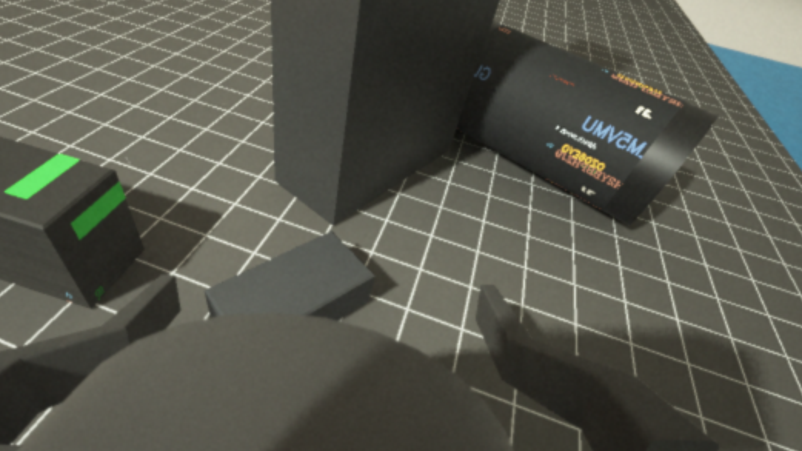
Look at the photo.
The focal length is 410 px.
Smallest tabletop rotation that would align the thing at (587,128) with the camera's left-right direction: 39 degrees
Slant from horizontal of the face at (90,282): 90 degrees
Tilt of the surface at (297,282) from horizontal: 0 degrees
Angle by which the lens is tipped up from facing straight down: 47 degrees
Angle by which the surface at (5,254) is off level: 90 degrees
